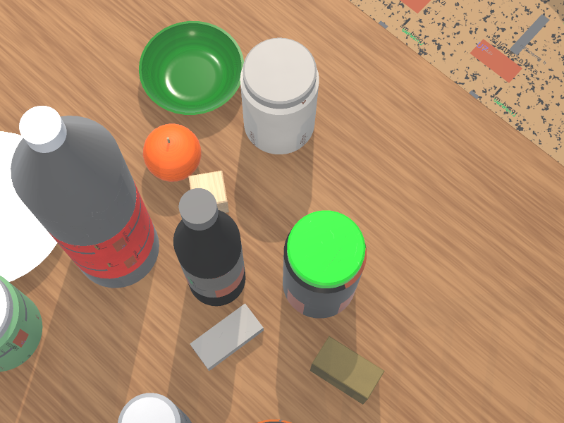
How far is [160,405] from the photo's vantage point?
714 millimetres

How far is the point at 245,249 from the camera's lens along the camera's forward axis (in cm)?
89.7

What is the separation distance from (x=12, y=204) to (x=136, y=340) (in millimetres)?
202

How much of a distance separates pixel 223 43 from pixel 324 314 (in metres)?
0.33

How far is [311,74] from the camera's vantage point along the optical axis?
0.82 metres

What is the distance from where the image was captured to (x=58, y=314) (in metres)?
0.87

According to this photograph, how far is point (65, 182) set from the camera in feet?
2.10

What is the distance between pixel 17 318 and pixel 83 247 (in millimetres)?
105

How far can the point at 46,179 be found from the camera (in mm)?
636

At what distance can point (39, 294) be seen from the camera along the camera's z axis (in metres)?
0.88

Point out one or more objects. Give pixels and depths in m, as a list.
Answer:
- bowl (191, 68): 0.961 m
- box (346, 370): 0.807 m

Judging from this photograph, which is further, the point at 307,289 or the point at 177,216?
the point at 177,216

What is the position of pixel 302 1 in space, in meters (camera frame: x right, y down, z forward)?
(0.024, -0.247, 0.995)

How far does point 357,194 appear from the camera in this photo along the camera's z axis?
91.8 centimetres

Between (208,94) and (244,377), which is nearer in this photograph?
(244,377)

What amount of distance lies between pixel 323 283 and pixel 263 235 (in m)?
0.17

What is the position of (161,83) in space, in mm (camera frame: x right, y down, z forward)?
(-136, -144, 952)

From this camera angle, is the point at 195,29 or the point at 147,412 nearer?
the point at 147,412
